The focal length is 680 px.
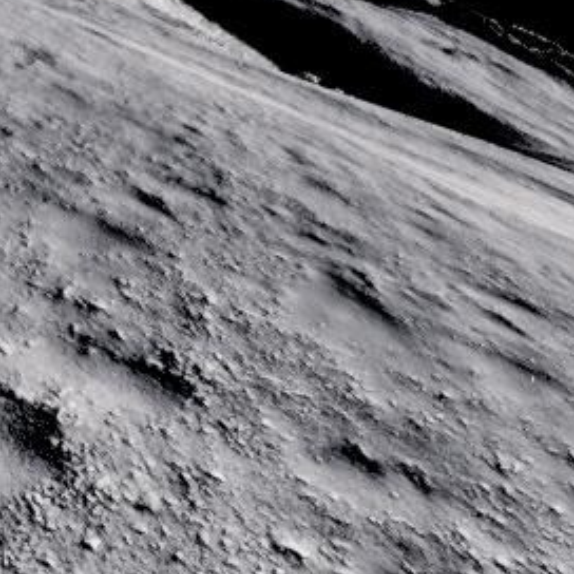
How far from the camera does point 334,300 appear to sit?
21.5 feet

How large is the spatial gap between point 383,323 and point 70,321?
311 cm

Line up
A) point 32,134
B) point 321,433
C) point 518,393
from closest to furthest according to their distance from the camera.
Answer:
1. point 321,433
2. point 518,393
3. point 32,134

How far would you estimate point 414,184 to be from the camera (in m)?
14.5

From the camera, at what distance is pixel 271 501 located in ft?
11.8

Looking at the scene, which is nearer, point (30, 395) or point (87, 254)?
point (30, 395)

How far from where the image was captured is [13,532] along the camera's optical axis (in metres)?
2.75

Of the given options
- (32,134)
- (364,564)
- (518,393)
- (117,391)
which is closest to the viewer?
(364,564)

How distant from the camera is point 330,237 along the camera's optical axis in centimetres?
835

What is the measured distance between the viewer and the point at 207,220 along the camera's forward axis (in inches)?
286

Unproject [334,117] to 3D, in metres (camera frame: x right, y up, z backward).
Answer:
(2.78, 10.49, -42.60)

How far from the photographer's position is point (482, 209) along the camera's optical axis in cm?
1483

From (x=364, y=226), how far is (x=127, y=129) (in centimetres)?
355

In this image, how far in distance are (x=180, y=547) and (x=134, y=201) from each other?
14.9 feet

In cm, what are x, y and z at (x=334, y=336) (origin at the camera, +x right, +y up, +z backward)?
(39, -43, -584)

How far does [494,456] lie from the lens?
5002 mm

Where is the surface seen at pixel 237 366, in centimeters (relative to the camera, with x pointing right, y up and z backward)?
(-37, -57, -478)

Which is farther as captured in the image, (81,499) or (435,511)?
(435,511)

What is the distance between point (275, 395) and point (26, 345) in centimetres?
168

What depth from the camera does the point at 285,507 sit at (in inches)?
142

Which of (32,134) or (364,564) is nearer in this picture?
(364,564)

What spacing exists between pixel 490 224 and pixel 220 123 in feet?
17.9

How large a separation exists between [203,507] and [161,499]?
221 millimetres
